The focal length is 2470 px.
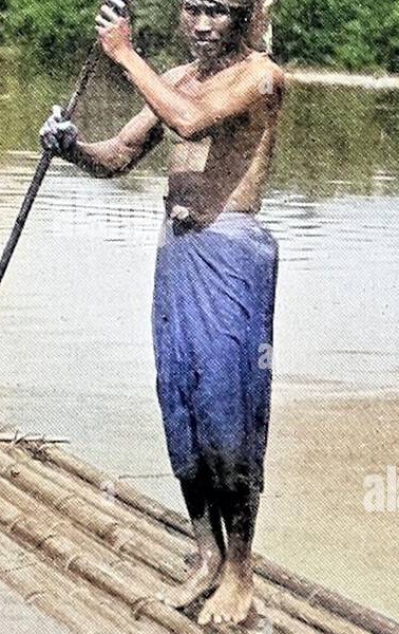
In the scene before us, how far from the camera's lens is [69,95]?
622 centimetres

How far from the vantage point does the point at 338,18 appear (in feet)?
20.6

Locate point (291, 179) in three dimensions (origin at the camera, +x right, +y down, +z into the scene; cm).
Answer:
(23, -35, 619)

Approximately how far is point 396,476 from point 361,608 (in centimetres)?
42

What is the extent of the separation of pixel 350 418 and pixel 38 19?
1.29 metres

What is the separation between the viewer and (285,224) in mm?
6177

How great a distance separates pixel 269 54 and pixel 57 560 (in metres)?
1.39

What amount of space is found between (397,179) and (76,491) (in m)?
1.16

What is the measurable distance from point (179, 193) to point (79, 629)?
105 centimetres

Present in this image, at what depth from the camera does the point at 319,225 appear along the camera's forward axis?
6.23 metres

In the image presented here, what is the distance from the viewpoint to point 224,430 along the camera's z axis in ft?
18.7

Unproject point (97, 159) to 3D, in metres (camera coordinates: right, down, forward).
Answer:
(-0.24, -0.37, 5.82)

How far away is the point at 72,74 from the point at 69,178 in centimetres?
27

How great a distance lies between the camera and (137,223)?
6183 mm

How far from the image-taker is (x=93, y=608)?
5.87 meters

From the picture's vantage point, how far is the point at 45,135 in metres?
5.79

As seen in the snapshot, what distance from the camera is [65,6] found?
6271mm

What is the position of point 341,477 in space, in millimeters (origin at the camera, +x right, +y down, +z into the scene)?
(348, 392, 6080)
